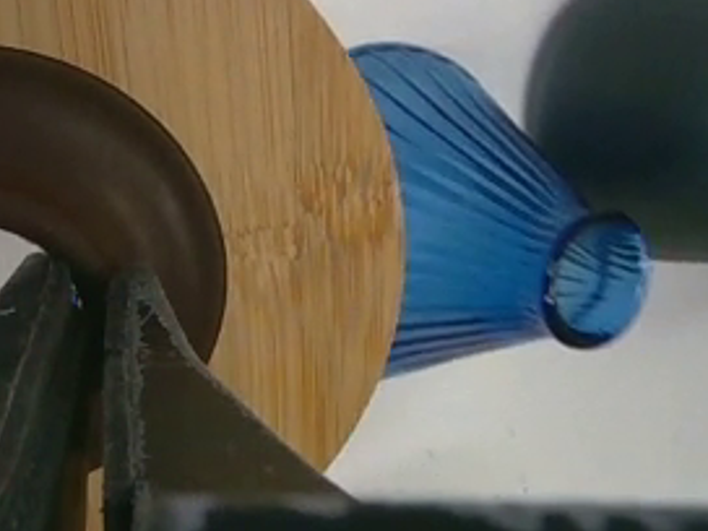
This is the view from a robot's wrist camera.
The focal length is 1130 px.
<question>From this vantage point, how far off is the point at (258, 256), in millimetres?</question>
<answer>Roughly 158mm.</answer>
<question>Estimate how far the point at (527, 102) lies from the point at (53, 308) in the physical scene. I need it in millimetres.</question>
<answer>Roughly 248mm.</answer>
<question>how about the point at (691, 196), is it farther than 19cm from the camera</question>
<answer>Yes.</answer>
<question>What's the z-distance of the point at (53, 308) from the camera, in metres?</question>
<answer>Roughly 0.117m.</answer>
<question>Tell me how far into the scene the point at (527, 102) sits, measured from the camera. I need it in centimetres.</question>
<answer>Roughly 34.5cm.</answer>
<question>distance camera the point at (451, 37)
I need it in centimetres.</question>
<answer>Roughly 32.4cm.</answer>
